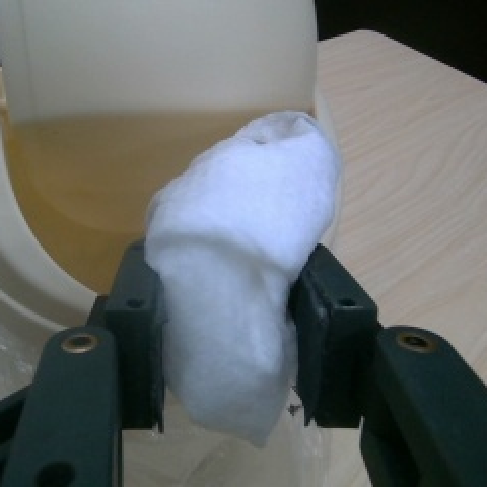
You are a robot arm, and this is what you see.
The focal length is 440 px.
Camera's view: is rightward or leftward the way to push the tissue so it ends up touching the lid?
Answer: leftward
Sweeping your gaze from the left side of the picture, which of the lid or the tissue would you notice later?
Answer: the tissue
